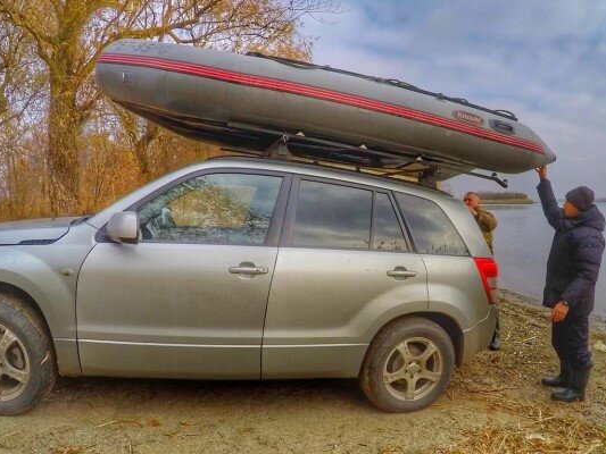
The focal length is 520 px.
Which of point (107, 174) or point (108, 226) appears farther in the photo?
point (107, 174)

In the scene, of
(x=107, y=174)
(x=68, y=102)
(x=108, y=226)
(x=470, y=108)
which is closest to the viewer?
(x=108, y=226)

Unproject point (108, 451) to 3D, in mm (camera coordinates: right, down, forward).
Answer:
(-1161, 1343, 3128)

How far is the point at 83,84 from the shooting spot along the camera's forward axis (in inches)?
477

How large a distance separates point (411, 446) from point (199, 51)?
3174mm

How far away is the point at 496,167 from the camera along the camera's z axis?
453 cm

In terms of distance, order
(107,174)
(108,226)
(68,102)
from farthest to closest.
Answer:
(107,174) > (68,102) > (108,226)

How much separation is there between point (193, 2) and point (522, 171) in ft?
36.1

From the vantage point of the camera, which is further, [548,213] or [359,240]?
[548,213]

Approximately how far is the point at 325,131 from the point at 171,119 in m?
1.36

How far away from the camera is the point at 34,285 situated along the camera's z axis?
336cm

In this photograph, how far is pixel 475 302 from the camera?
394 cm

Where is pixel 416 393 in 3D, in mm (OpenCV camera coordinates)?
(847, 1239, 3824)

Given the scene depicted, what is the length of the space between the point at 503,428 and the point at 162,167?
39.1 ft

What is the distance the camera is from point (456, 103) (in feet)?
14.4

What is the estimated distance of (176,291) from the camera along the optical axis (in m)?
3.36

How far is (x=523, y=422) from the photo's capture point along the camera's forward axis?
372 centimetres

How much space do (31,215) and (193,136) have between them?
539 inches

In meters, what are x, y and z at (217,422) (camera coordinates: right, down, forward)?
(-0.58, 1.33, 3.54)

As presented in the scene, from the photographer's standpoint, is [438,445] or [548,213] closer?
[438,445]

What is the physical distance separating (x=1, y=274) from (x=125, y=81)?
5.20ft

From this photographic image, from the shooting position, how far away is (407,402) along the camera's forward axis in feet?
12.5

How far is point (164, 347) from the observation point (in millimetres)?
3382
